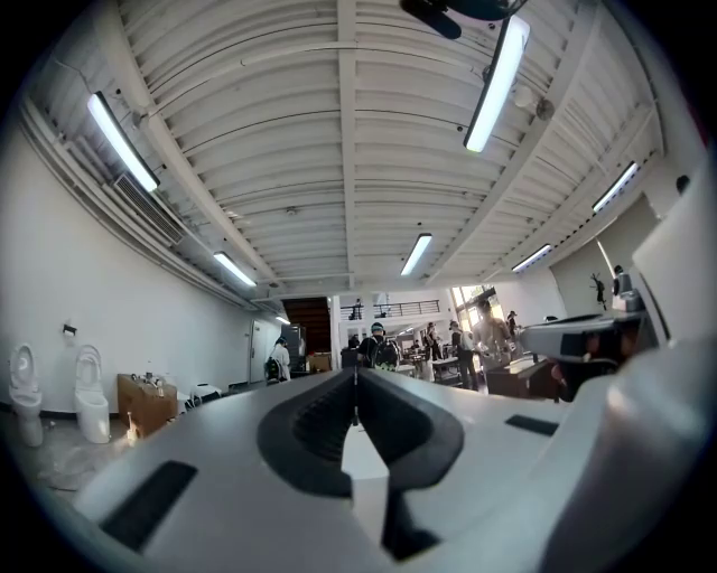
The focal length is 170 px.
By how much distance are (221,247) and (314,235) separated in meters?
1.58

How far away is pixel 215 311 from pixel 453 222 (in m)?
4.97

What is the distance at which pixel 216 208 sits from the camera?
5.106 ft

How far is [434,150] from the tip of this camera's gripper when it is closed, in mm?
1976

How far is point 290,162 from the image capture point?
4.397 feet

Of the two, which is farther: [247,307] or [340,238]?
[247,307]

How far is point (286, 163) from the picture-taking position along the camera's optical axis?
4.400ft

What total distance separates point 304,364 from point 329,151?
12.251ft

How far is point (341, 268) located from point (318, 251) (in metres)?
0.70

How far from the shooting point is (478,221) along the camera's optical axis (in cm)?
202.6

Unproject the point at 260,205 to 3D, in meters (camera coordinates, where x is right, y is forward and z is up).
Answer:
(-1.151, 1.728, 0.965)

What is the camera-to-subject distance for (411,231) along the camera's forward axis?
2.46m

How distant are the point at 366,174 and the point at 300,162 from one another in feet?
2.19

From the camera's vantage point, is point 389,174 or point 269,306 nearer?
point 389,174

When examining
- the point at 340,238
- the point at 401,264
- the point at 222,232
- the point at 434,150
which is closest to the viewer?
the point at 434,150

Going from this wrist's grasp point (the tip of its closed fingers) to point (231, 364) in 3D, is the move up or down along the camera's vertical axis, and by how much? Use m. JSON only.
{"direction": "down", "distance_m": 1.892}

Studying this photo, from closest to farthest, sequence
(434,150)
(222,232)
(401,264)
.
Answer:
(434,150) → (222,232) → (401,264)

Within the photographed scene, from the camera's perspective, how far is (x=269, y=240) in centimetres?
233.9

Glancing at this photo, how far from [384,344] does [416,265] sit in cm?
206.3

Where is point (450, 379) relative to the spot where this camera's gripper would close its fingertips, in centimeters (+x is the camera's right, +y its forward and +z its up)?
(201.7, 301.5, -198.5)

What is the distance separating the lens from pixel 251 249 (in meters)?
2.40

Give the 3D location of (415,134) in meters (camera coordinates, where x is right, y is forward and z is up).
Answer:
(0.515, 1.171, 1.368)

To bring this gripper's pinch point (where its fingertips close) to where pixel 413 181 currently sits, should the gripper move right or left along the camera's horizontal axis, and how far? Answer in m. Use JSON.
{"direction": "right", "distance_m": 0.616}

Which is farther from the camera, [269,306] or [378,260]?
[269,306]

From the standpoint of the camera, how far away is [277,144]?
115.0 cm

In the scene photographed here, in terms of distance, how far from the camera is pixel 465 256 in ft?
10.77

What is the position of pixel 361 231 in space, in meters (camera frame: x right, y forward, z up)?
(0.052, 2.387, 0.809)
